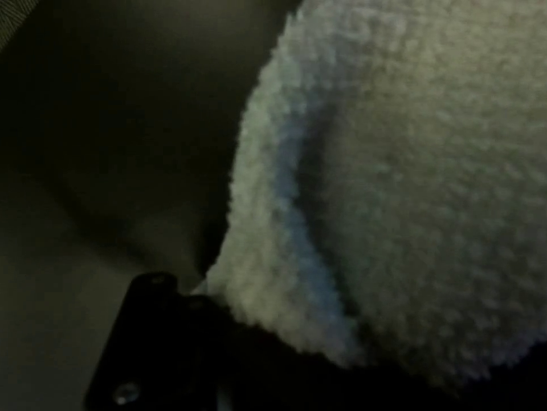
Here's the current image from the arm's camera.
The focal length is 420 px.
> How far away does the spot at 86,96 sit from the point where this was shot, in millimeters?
140 millimeters
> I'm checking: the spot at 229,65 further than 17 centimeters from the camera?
no
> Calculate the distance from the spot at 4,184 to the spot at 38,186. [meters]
0.014 meters
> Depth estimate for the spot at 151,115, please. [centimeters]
13.8 centimeters
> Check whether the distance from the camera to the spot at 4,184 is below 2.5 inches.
no
